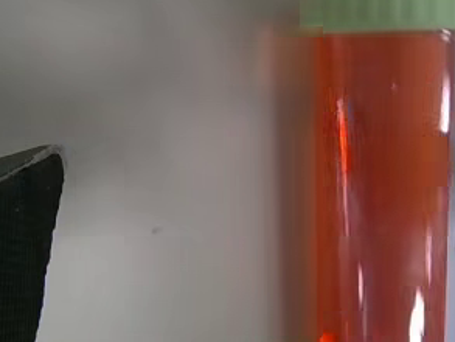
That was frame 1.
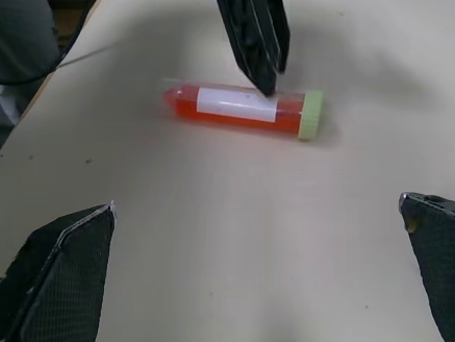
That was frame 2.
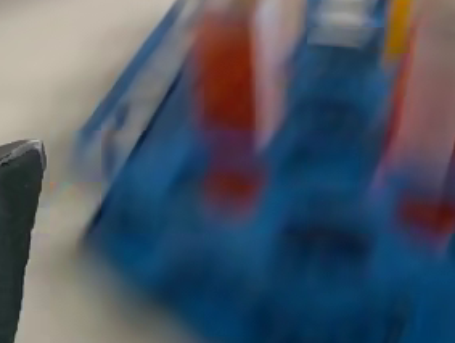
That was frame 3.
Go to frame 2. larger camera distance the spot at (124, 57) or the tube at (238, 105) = spot at (124, 57)
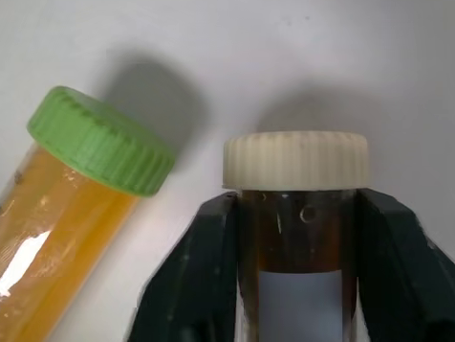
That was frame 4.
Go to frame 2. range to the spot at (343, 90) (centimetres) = 34.0
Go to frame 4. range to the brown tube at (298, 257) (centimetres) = 8.0
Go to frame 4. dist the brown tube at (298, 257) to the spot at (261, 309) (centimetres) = 1.5
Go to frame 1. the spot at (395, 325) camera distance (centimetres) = 11.8
